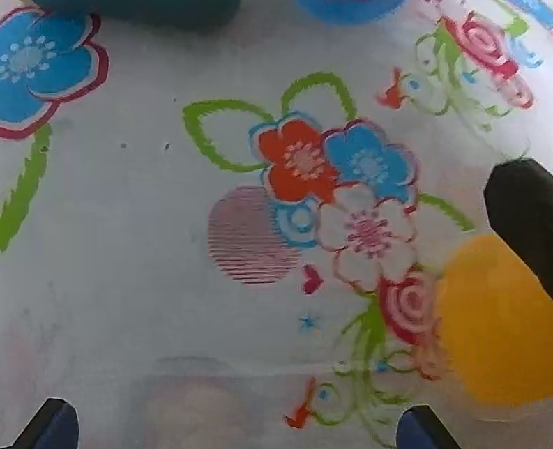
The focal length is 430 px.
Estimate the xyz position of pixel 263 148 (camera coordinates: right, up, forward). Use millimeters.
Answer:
(-5, 31, 172)

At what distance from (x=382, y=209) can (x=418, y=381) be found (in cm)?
6.8

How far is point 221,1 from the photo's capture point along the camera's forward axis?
0.559 ft

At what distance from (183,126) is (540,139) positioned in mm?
195

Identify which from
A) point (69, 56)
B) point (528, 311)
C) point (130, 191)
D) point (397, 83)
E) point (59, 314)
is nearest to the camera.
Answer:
point (528, 311)

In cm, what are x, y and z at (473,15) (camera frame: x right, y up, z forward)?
(13.7, 14.7, 24.9)

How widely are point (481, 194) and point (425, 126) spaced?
4.1cm

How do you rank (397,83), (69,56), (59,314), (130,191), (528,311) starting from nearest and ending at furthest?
(528,311) → (59,314) → (130,191) → (69,56) → (397,83)

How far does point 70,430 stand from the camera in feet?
0.310

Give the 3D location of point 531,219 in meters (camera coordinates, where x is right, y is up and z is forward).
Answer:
(0.053, 0.003, 0.078)

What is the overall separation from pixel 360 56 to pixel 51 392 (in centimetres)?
20.3

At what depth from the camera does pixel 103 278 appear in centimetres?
14.0

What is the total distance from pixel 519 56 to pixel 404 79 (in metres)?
0.114

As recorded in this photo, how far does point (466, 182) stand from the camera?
185 mm

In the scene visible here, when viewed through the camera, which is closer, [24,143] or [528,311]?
[528,311]

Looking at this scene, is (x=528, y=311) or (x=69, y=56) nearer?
(x=528, y=311)

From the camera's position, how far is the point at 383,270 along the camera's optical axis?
159 mm

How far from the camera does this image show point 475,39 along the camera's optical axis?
0.236 metres

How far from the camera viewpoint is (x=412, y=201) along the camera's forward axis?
0.572 feet

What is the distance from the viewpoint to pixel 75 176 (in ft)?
0.506

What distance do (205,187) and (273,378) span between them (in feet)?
0.244

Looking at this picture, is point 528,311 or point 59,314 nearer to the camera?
point 528,311

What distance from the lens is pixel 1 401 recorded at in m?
0.116
